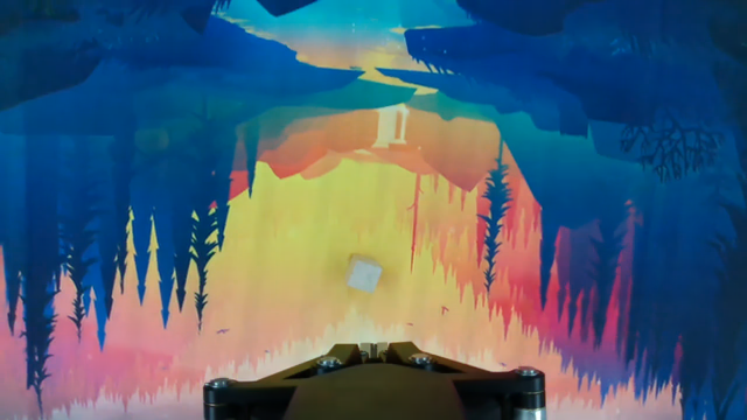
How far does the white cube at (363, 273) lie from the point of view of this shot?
Roughly 36.9 centimeters.
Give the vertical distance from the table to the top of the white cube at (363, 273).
Its top is 1.8 centimeters up.
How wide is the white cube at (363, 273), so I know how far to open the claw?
2.2 centimeters or so.
